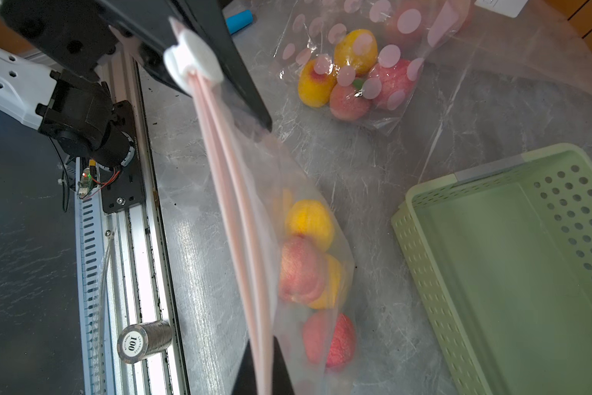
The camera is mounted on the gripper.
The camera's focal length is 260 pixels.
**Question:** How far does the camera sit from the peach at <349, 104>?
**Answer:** The peach at <349, 104> sits about 38.2 cm away.

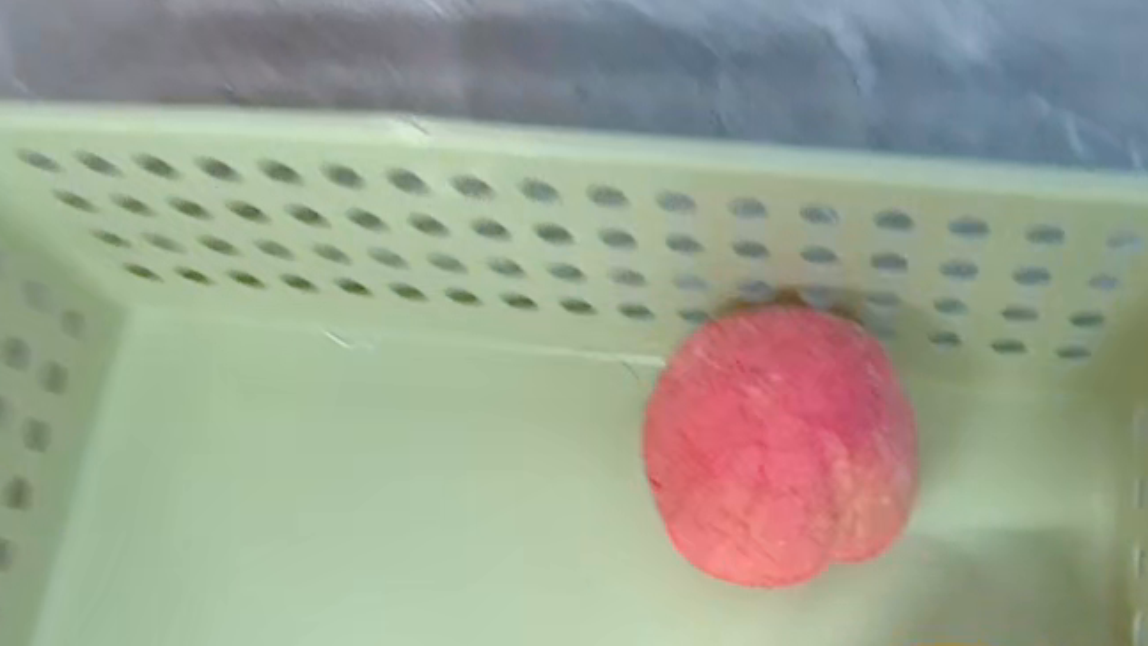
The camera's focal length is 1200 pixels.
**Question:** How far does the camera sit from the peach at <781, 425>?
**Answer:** The peach at <781, 425> sits about 24.4 cm away.

